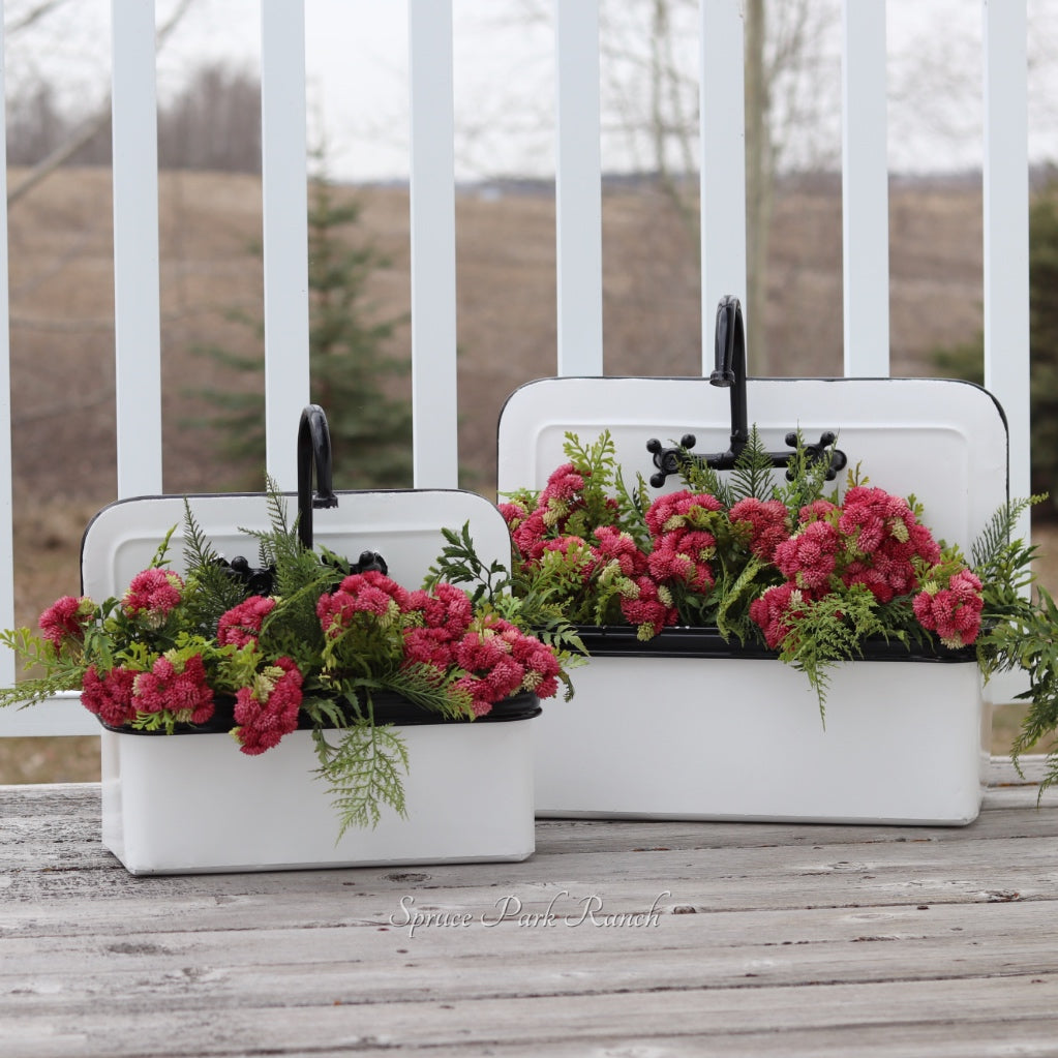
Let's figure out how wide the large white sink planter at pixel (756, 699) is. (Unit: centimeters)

39.1cm.

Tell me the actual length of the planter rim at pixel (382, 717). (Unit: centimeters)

31.0cm.

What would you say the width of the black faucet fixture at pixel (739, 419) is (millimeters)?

153mm.

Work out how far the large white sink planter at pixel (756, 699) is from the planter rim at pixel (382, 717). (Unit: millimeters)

300mm.

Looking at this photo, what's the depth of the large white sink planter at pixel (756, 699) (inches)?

58.9in.

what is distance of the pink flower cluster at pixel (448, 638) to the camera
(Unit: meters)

1.404m.

